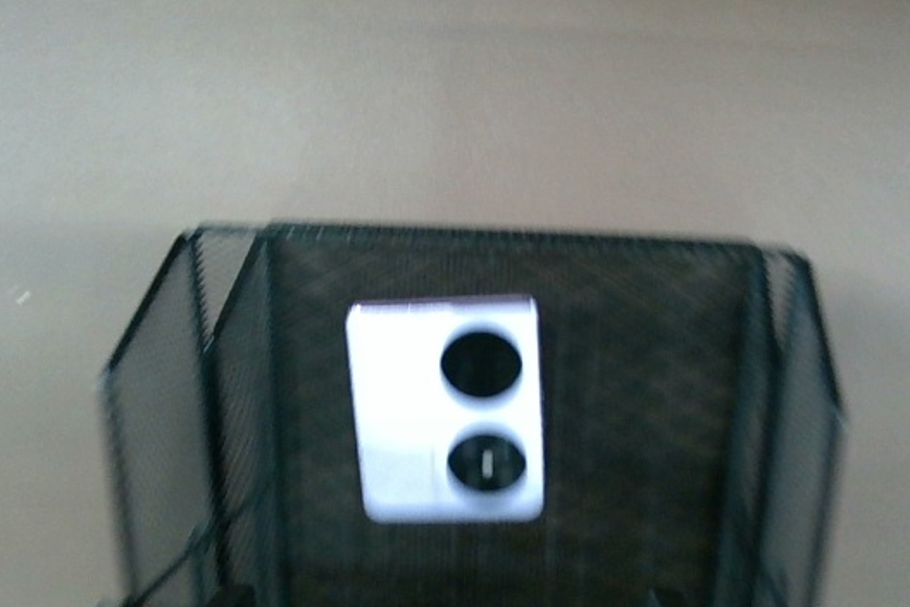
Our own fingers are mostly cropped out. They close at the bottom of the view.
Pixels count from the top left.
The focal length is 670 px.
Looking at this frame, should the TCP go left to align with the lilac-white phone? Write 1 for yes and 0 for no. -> 1
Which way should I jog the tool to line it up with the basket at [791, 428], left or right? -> right
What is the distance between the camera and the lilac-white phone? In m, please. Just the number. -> 0.28
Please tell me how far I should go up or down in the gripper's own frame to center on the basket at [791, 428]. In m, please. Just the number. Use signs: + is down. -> -0.02
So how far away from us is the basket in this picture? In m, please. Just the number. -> 0.26
